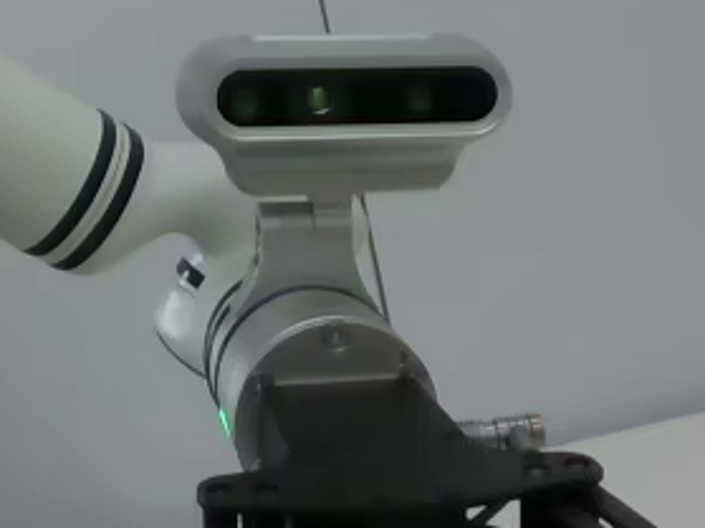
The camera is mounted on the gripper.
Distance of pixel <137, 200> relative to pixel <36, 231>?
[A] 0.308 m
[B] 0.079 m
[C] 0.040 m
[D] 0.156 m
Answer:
C
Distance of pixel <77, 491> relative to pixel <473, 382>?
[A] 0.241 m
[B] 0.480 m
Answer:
A
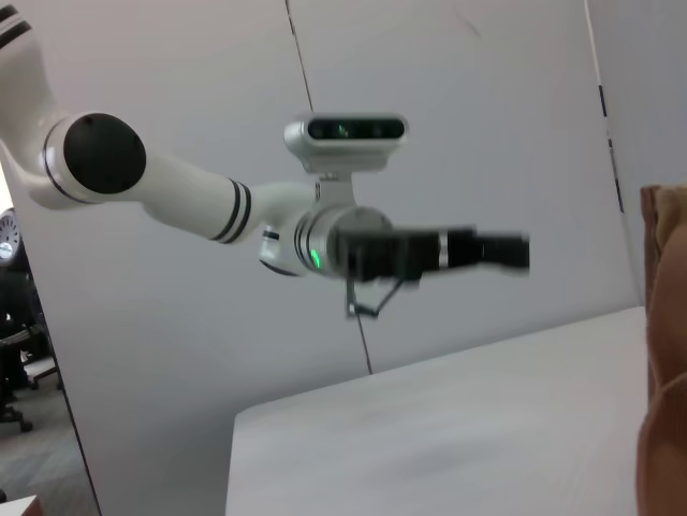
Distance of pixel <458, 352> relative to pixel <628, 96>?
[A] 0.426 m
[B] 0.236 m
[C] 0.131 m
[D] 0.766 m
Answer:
A
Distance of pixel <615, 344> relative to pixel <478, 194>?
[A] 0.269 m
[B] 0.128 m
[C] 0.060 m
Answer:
A
